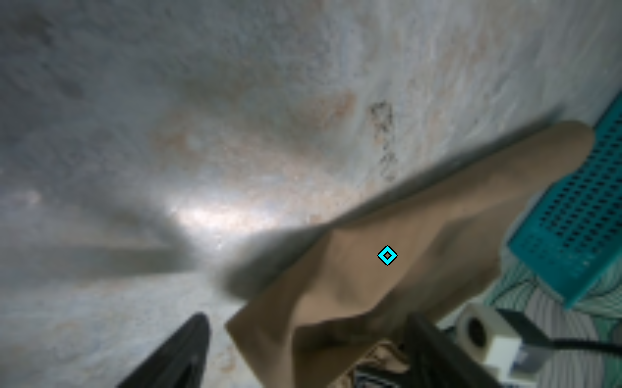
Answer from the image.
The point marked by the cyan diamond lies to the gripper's right.
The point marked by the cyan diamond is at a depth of 151mm.
